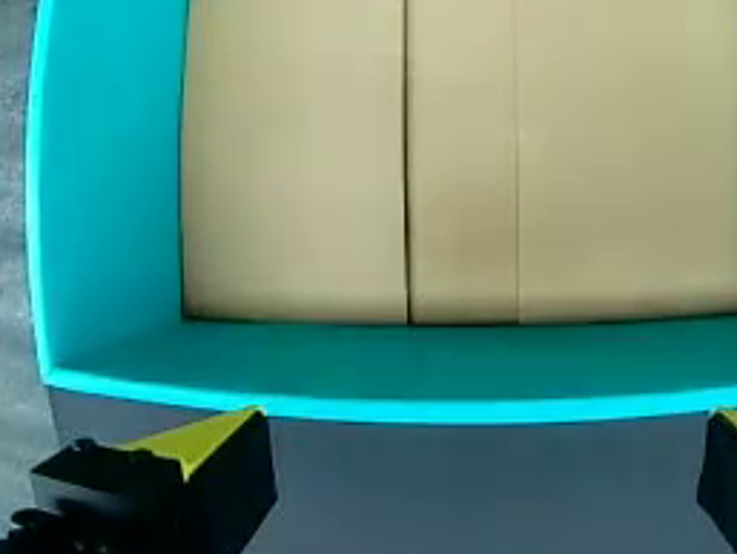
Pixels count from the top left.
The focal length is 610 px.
Query: What's the depth to the point at (x=652, y=210)? (in mm) Reply in plain English.
Result: The point at (x=652, y=210) lies at roughly 317 millimeters from the camera.
Query: the point at (x=196, y=325) vs the point at (x=90, y=320), which is further away
Reply in plain English.
Result: Of the two, the point at (x=196, y=325) and the point at (x=90, y=320), the farther is the point at (x=196, y=325).
Query: Estimate how far from the lens the point at (x=107, y=325) is. (in mm) Reply in plain English.
Result: From the lens, the point at (x=107, y=325) is about 295 millimeters away.
Query: how far between the point at (x=90, y=320) and the point at (x=196, y=325)
(in mm) Reply in plain English.
Result: Measured point to point, the point at (x=90, y=320) and the point at (x=196, y=325) are 87 millimeters apart.
Query: Where along the depth axis is the point at (x=187, y=529), counting from the camera? (in mm) Reply in plain English.
Result: Looking through the camera, the point at (x=187, y=529) is about 82 millimeters away.
Query: How far does the point at (x=233, y=190) lie from the point of view of this shot? (in mm) Reply in plain English.
Result: The range from the camera to the point at (x=233, y=190) is 363 millimeters.
